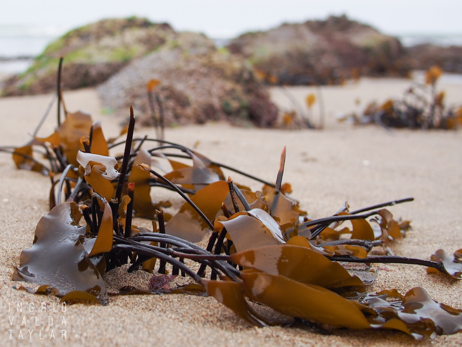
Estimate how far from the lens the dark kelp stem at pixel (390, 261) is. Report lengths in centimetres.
Approximately 106.9 cm
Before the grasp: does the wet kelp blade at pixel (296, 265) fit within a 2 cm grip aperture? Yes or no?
No
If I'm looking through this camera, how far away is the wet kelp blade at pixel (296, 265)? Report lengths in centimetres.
Approximately 100.4 cm
